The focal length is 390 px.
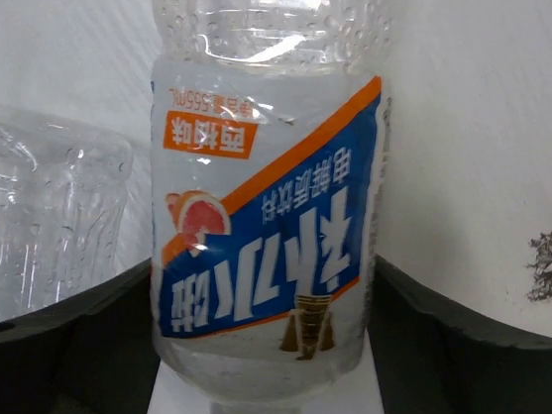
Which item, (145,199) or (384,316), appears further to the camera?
(145,199)

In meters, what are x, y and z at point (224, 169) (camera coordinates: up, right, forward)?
(0.008, -0.011, 0.087)

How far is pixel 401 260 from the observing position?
159mm

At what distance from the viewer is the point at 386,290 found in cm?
11.2

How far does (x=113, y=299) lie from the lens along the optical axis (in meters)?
0.095

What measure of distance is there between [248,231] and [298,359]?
1.36 inches

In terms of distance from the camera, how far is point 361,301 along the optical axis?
0.099 meters

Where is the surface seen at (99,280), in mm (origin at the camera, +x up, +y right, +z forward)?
(-32, -76, 168)

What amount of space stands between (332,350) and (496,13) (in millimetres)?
130

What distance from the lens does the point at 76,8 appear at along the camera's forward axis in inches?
5.69

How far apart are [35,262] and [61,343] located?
11.4 centimetres

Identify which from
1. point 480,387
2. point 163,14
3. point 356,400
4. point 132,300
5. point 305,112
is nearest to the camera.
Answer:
point 480,387

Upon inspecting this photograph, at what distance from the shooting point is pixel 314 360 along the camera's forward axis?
9.6 cm

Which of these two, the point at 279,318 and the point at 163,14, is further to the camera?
the point at 163,14

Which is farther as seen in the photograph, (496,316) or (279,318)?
(496,316)

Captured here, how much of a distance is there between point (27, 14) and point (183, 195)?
114 millimetres

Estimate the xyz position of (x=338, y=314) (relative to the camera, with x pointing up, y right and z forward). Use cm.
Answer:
(-2.6, 1.5, 9.5)

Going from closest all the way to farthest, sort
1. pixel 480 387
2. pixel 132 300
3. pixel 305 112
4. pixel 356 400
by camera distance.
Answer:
pixel 480 387 → pixel 305 112 → pixel 132 300 → pixel 356 400

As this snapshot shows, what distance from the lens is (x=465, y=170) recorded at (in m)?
0.149

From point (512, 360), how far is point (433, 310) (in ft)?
0.121

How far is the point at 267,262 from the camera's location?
8.9 cm

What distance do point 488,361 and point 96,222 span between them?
5.92 inches

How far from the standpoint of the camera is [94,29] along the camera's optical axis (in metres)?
0.146
